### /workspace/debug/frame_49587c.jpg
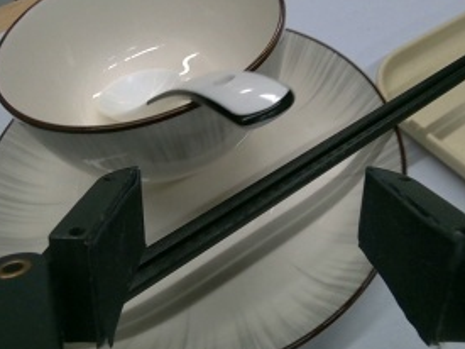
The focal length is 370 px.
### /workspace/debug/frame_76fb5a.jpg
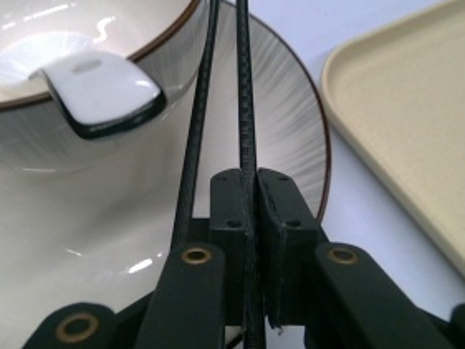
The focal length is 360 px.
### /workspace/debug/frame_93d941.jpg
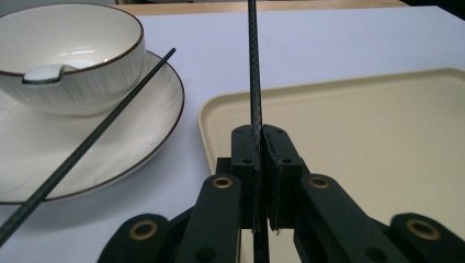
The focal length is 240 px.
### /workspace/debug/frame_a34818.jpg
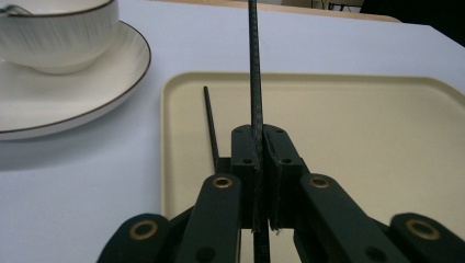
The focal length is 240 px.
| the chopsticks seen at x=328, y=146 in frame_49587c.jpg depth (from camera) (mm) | 138 |
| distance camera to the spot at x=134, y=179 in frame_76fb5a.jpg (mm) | 146 |
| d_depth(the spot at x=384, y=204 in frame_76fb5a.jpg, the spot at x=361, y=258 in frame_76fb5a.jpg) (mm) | 82 |
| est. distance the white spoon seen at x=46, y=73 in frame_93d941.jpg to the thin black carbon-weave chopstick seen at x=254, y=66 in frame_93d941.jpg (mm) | 113 |
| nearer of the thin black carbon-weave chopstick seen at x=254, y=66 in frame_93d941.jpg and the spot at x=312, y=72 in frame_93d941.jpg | thin black carbon-weave chopstick seen at x=254, y=66 in frame_93d941.jpg |
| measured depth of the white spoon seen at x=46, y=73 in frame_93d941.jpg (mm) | 128 |
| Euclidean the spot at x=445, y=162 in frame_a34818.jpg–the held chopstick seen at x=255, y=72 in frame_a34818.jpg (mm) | 238 |
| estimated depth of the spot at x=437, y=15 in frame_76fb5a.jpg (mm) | 199 |
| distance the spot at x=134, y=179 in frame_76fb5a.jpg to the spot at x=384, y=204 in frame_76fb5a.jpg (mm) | 104 |
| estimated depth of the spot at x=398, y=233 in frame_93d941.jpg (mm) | 55 |
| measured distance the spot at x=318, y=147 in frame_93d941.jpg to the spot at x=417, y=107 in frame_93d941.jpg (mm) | 151 |
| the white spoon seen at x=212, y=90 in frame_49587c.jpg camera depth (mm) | 97 |
